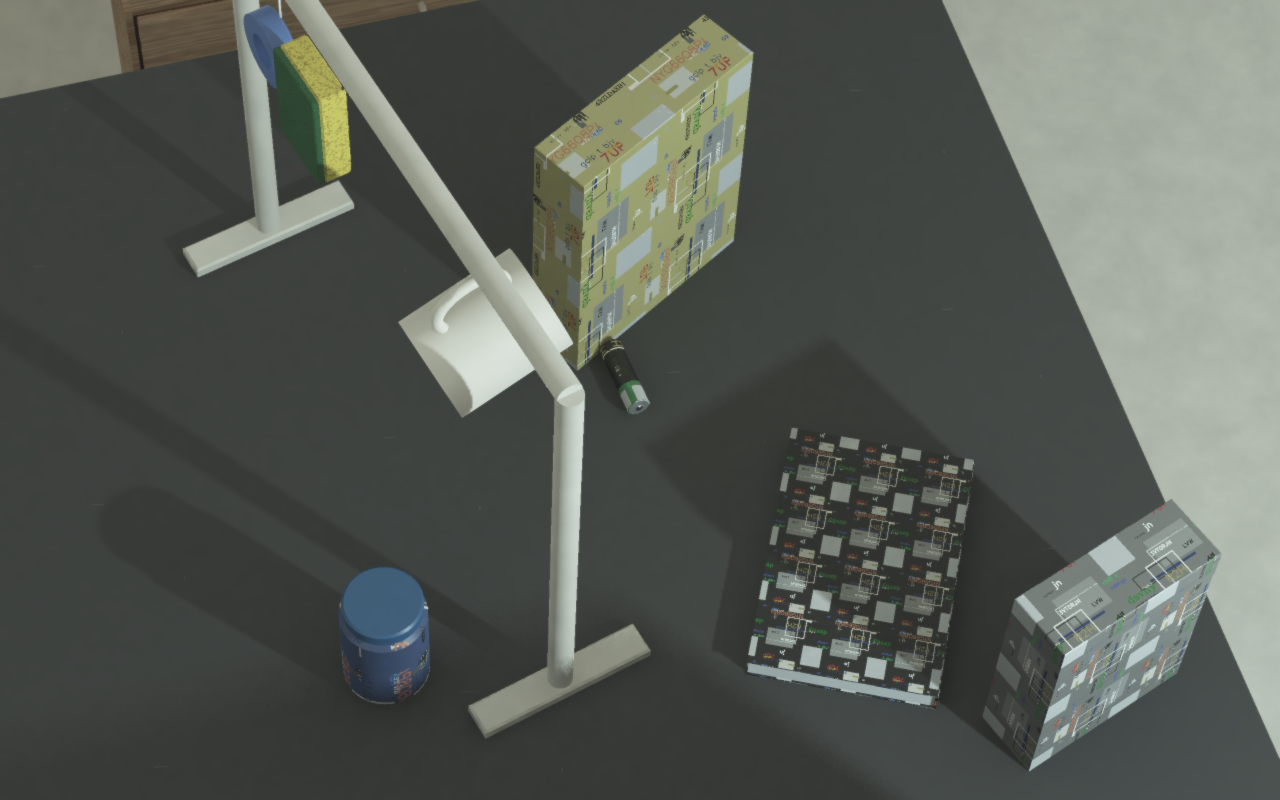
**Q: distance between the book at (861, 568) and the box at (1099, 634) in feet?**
1.0 feet

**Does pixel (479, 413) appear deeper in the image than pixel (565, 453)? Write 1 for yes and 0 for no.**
1

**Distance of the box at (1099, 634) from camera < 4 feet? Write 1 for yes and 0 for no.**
0

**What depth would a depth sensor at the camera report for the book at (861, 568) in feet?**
9.1 feet

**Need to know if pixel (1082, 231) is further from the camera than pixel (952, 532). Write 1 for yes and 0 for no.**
1

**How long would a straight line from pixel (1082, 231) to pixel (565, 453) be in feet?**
6.1 feet

